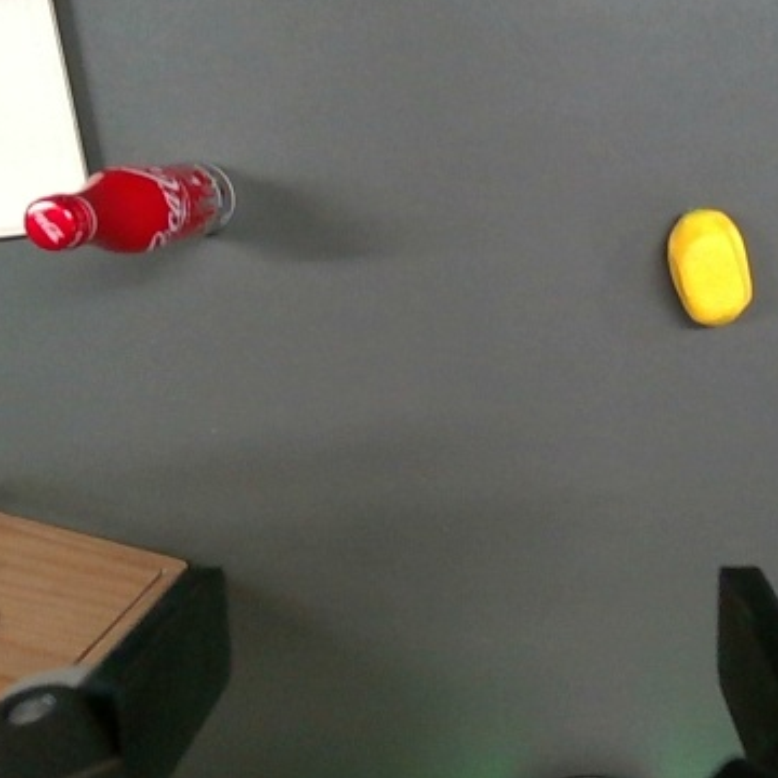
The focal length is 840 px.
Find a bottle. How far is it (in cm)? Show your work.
Pixel: (128, 208)
Edges: (127, 167), (131, 251)
Span in pixels = √((131 - 127)² + (251 - 167)²) = 84 px
Actual span ≈ 5.0 cm
Depth = focal length × actual span / span in pixels = 840 × 5.0 / 84 = 50.0 cm
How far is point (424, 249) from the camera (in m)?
0.60
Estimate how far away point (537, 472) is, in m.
0.63
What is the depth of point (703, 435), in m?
0.62
